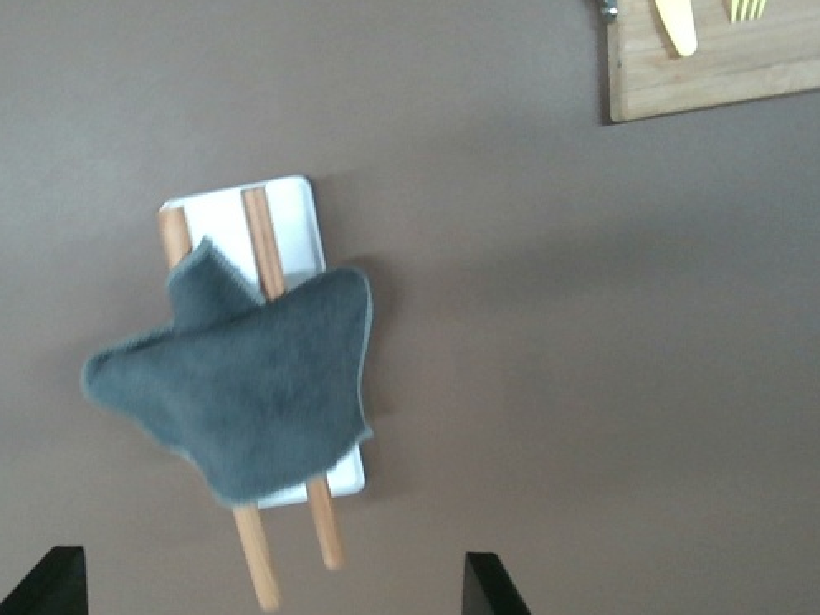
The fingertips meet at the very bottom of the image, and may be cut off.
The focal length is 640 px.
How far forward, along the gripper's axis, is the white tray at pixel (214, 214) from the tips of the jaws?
28.6 cm
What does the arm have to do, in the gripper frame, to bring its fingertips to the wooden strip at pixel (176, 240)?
Left: 6.1 cm / up: 10.1 cm / forward: 16.9 cm
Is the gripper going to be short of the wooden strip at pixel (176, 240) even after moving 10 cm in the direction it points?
Yep
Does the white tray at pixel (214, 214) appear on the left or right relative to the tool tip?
Left
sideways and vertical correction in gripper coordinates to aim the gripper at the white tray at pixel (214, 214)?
Left: 6.0 cm / up: 12.8 cm
